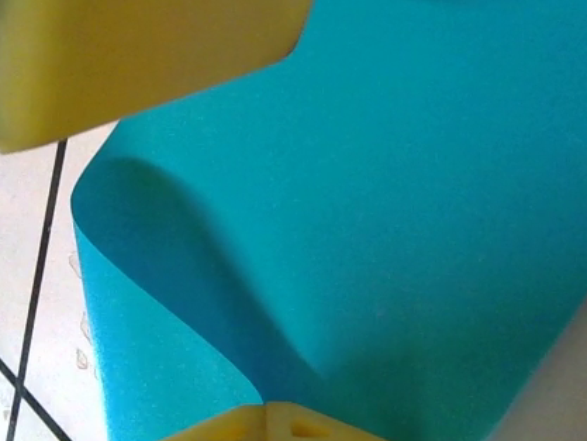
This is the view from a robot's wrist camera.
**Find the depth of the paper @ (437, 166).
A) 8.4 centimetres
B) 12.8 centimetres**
A) 8.4 centimetres

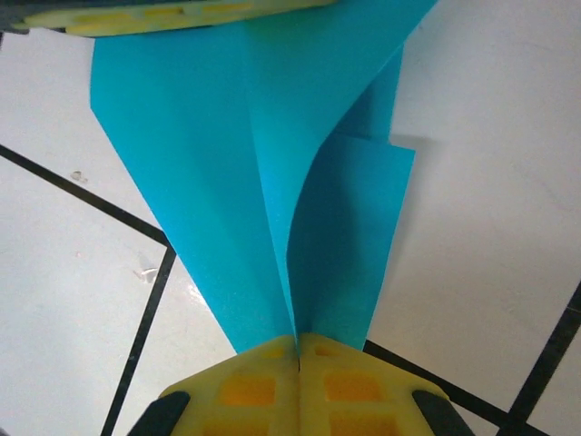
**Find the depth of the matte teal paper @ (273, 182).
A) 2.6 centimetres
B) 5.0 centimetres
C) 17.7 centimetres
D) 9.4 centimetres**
D) 9.4 centimetres

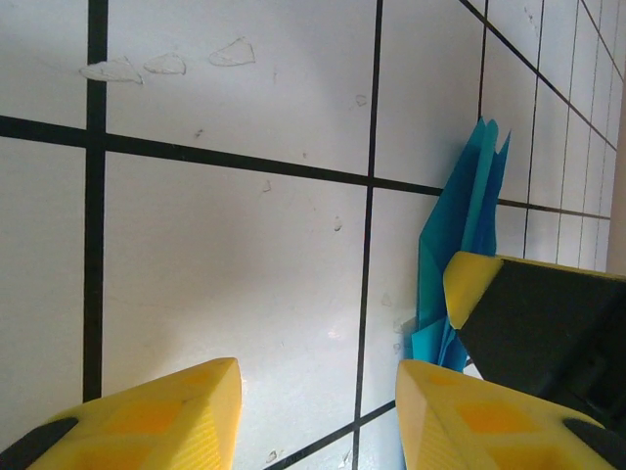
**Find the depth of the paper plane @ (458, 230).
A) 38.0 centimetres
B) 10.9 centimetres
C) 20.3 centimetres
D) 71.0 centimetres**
C) 20.3 centimetres

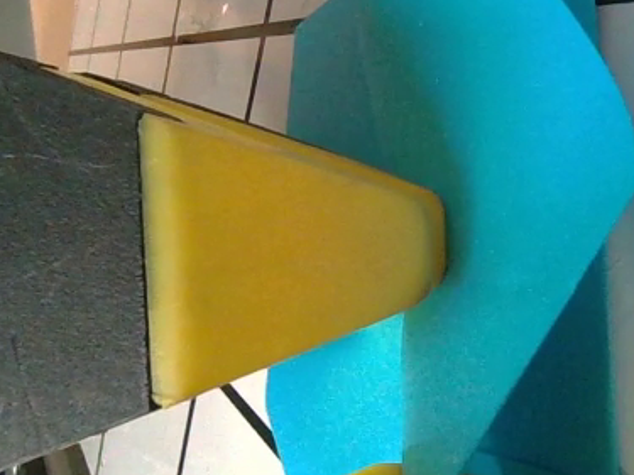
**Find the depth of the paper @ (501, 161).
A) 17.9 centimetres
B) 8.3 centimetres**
B) 8.3 centimetres

